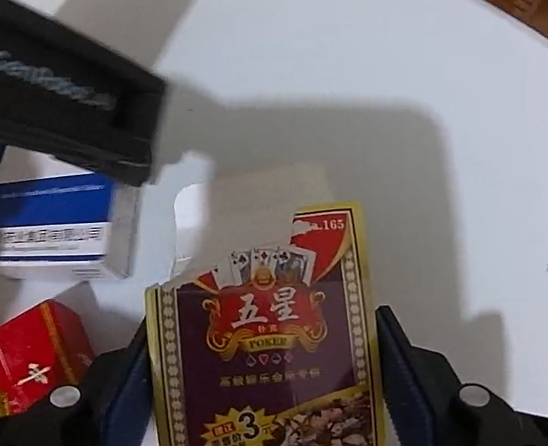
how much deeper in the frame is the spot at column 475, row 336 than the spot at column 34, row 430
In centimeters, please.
6.4
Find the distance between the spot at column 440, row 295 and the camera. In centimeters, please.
13.1
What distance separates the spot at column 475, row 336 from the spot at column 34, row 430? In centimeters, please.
12.8
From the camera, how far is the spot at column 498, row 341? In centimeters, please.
12.2
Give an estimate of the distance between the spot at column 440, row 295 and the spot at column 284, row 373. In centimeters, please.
6.5
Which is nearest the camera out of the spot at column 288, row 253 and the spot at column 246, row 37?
spot at column 288, row 253
